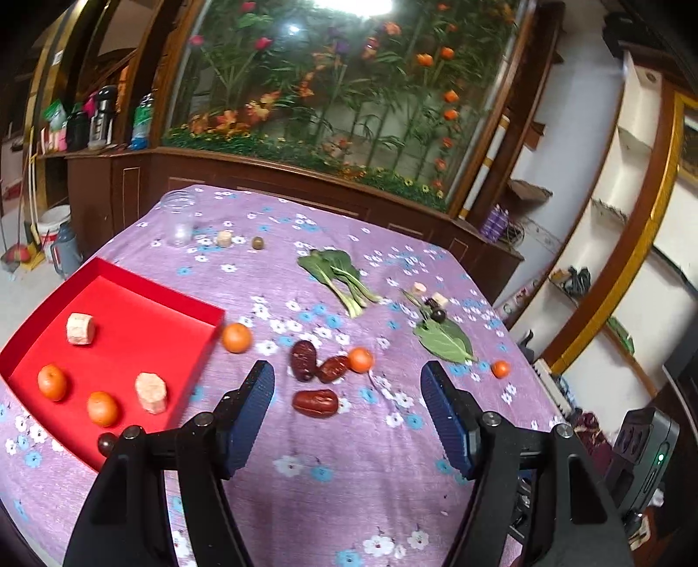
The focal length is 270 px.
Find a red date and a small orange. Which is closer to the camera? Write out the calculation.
Red date: pixel (311, 402), depth ≈ 25.3 cm
Small orange: pixel (236, 337), depth ≈ 28.0 cm
Depths: 25.3 < 28.0
Closer to the camera: red date
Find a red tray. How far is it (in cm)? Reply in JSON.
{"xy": [151, 327], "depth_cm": 25.9}
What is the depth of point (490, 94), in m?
1.106
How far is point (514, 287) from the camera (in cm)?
160.9
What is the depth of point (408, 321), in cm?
46.1
